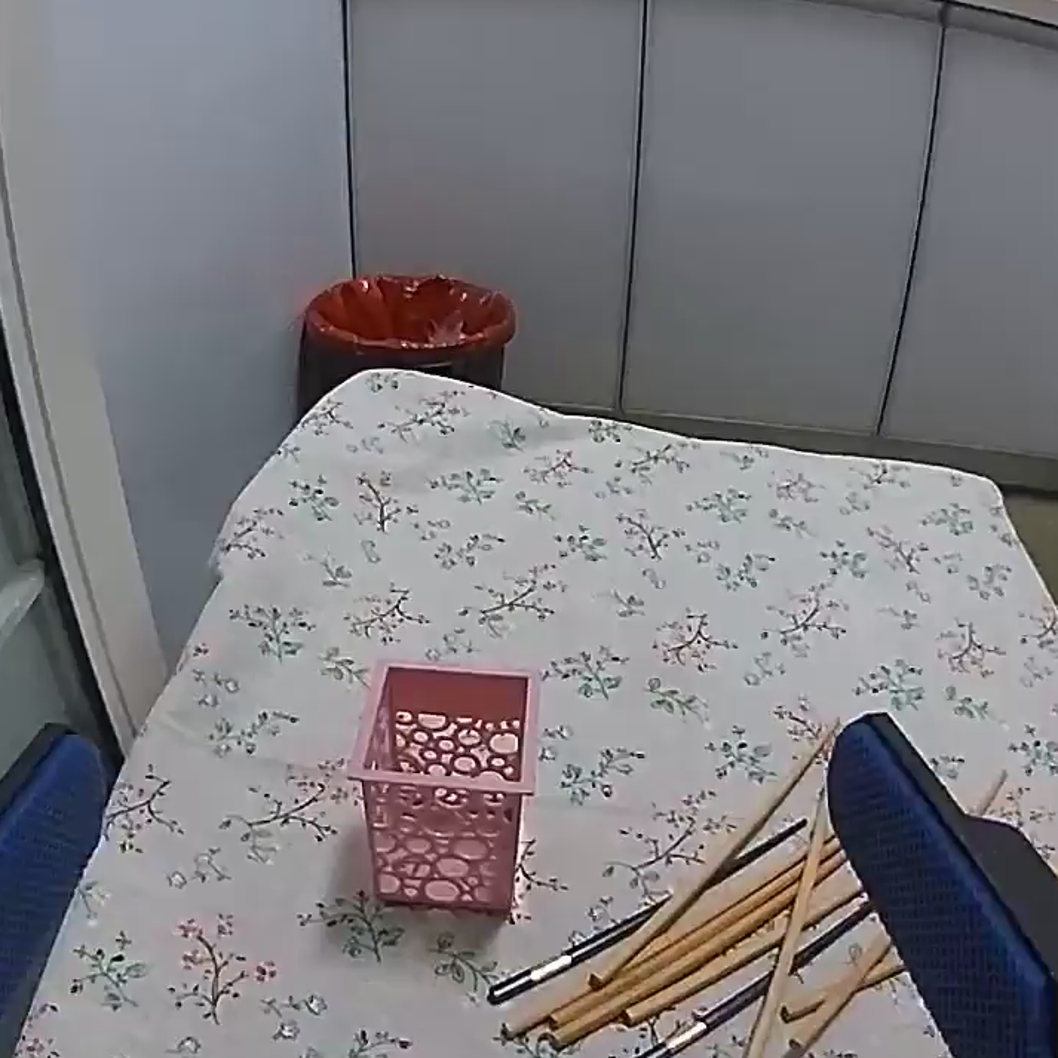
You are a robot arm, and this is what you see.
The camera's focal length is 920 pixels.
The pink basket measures 7 centimeters across.
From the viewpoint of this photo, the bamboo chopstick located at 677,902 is 40 centimeters away.
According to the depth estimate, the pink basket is 43 centimeters from the camera.
